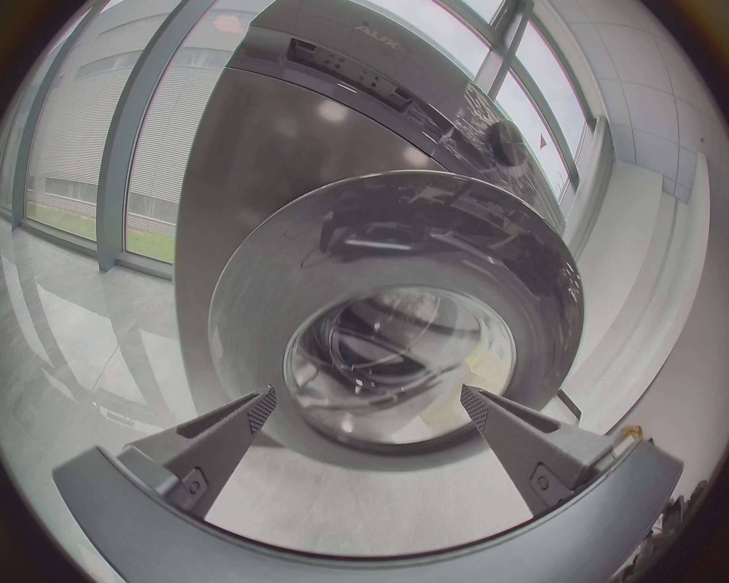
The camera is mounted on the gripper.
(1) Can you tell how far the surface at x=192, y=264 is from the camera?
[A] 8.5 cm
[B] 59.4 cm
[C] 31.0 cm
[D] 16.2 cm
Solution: [D] 16.2 cm
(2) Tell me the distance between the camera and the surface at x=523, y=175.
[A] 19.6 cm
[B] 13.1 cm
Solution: [A] 19.6 cm
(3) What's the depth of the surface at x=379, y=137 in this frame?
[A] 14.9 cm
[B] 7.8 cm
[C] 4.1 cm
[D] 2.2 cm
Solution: [A] 14.9 cm
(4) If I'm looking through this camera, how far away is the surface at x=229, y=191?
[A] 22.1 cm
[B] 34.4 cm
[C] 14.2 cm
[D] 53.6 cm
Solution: [C] 14.2 cm
